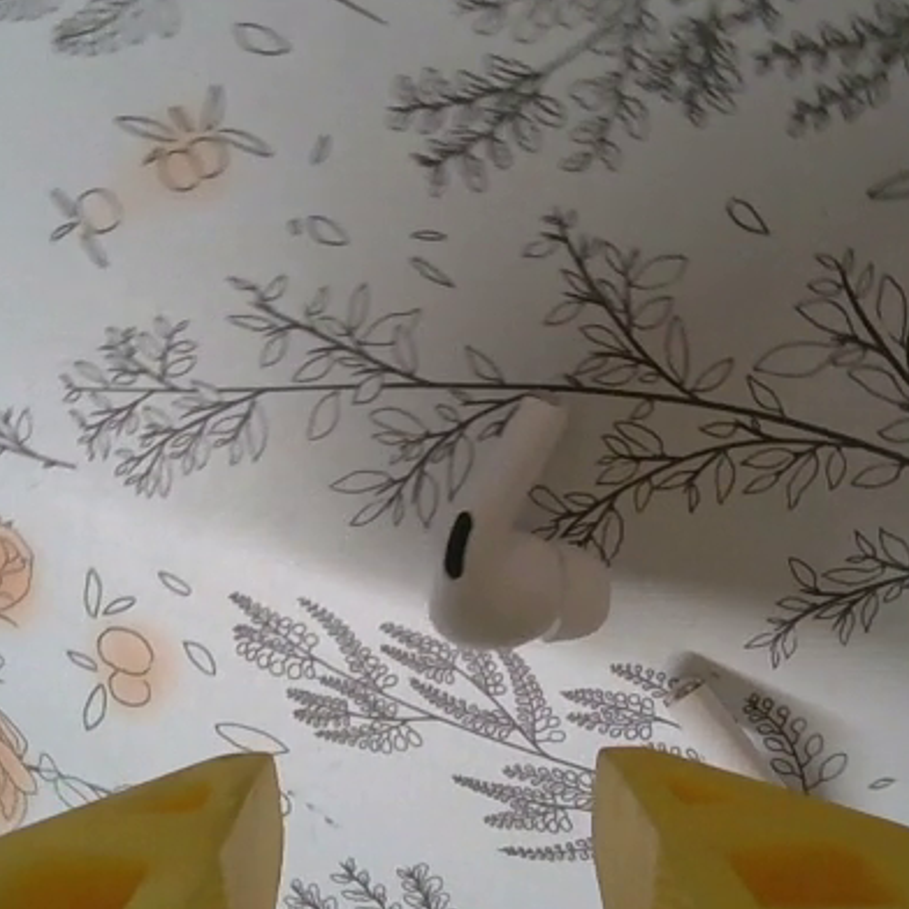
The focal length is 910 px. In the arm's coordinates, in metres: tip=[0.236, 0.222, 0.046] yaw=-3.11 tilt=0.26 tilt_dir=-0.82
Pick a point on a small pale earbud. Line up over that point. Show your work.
Small pale earbud: at (515, 587)
Where the gripper would land: (476, 643)
Error right in the picture ≈ 0.006 m
Error up in the picture ≈ 0.013 m
Picture right, in the arm's axes = (cos(yaw), sin(yaw)) = (cos(-3.11), sin(-3.11)) = (-1.000, -0.032)
Picture up, in the arm's axes = (-sin(yaw), cos(yaw)) = (0.032, -1.000)
Move = error right · picture right + error up · picture up = 0.006 · (-1.000, -0.032) + 0.013 · (0.032, -1.000) = (-0.006, -0.013) m
New position = tip + move = (0.236, 0.222) + (-0.006, -0.013) = (0.230, 0.209) m
Length of the move = √((-0.006)² + (-0.013)²) = 0.014 m
Lined up to begin with (within 0.02 m)? 0.014 < 0.02, so yes
